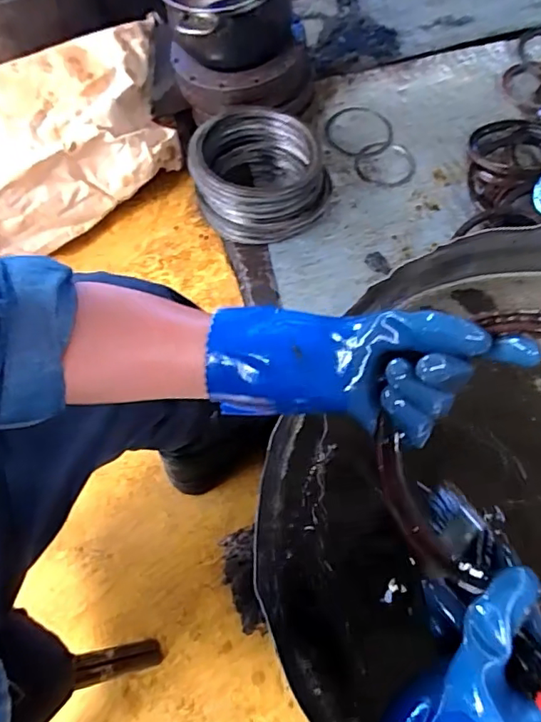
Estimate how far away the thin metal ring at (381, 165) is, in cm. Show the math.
Edges: (354, 165), (415, 165)
True size ≈ 12.4 cm
Apparent size = 415 − 354 = 61 px
Focal length ≈ 540 px
Depth = focal length × true size / apparent size = 540 × 12.4 / 61 = 109.8 cm
